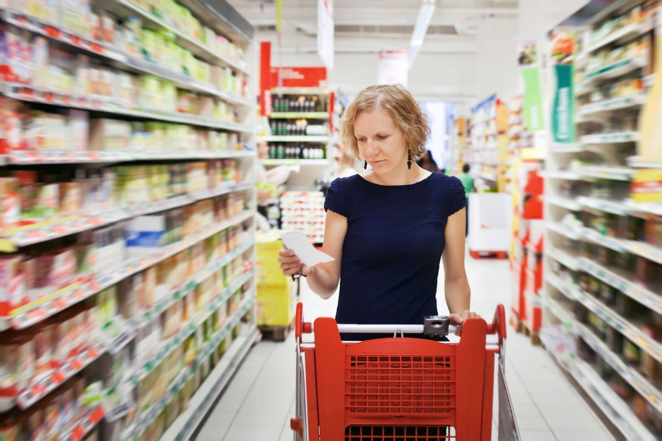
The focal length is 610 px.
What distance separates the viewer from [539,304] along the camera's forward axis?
5.55m

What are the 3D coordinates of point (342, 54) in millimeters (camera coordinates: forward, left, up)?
(20172, -394, 5523)

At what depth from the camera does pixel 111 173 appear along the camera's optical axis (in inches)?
109

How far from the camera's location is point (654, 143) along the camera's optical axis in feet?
10.0

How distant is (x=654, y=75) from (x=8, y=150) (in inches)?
121

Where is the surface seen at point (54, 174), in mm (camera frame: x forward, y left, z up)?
(2646, 1203, 201)

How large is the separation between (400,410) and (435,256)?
1.90 ft

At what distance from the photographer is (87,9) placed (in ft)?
8.07

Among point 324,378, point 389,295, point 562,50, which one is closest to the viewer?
point 324,378

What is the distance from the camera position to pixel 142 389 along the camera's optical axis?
10.4ft

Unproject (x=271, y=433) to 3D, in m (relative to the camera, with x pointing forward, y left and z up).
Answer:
(3.79, 0.37, -1.33)

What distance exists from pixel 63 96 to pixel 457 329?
1.61 meters

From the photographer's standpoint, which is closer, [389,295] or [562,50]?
[389,295]

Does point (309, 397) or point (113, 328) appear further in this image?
point (113, 328)

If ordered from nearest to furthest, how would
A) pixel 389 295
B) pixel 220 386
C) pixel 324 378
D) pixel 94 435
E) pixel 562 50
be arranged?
pixel 324 378 < pixel 389 295 < pixel 94 435 < pixel 220 386 < pixel 562 50

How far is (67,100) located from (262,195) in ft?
14.3

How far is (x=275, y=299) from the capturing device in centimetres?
573

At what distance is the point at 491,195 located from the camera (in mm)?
10336

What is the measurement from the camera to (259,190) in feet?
22.4

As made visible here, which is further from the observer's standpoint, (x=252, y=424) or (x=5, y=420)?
(x=252, y=424)

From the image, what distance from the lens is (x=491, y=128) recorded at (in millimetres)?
13469

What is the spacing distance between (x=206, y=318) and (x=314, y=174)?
705cm

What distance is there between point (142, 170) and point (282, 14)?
11.7 metres
